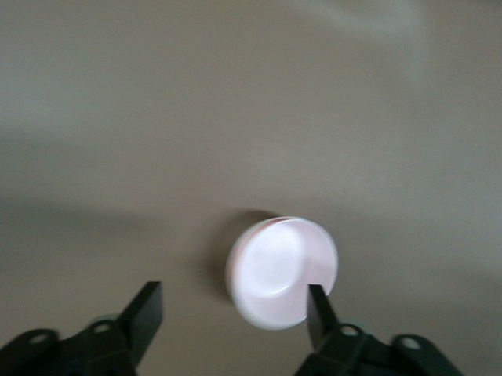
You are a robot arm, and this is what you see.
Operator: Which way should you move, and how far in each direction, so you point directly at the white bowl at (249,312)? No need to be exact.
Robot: Shift 1 cm to the right and 8 cm down.
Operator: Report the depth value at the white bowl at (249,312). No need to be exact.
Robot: Estimated at 33 cm.
